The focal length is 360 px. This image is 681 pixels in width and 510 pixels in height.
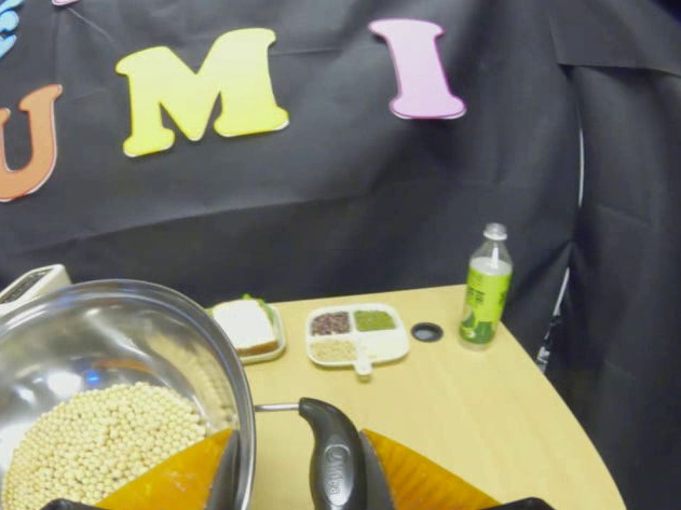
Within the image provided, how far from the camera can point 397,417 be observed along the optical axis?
389 millimetres

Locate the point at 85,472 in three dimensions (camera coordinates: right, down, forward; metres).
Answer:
(-0.152, 0.146, 0.127)

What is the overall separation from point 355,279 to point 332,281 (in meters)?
0.055

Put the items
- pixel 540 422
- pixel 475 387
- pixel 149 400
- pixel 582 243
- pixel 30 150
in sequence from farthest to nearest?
pixel 582 243 > pixel 30 150 > pixel 475 387 > pixel 540 422 > pixel 149 400

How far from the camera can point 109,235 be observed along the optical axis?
665 millimetres

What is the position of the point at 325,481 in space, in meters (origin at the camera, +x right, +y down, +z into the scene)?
(-0.002, 0.086, 0.095)

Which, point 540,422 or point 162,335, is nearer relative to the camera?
point 162,335

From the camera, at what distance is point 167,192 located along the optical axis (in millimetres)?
683

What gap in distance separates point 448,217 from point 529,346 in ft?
1.900

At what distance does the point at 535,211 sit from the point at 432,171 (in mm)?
306

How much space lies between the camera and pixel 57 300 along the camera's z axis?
7.78 inches

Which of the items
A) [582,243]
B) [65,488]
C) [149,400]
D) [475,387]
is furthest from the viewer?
[582,243]

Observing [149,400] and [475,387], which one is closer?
[149,400]

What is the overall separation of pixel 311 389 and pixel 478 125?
28.20 inches

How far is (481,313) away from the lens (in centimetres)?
47.5

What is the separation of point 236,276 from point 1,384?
0.618 m

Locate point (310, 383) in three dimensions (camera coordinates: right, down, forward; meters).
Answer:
(-0.039, 0.203, 0.457)

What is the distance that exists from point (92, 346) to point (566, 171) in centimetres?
101.2

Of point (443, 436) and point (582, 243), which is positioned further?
point (582, 243)

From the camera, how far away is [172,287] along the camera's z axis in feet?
2.443

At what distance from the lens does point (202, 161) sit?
68.4cm

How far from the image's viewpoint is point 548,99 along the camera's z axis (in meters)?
0.677

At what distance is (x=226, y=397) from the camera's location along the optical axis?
153mm
